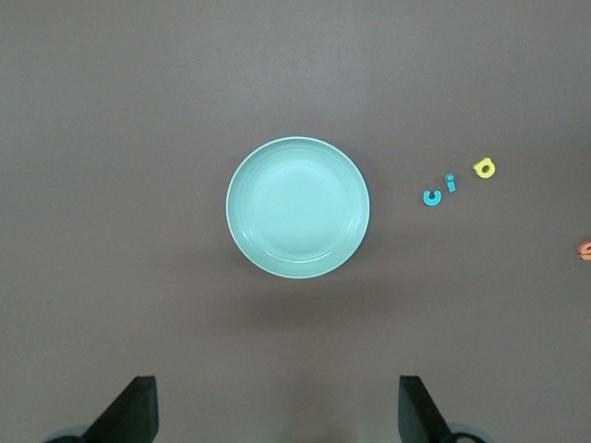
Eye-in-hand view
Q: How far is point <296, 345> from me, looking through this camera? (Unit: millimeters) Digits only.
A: 631
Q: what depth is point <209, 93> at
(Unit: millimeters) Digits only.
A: 564
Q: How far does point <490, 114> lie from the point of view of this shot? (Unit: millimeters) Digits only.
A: 552
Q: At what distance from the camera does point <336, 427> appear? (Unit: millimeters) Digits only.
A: 657
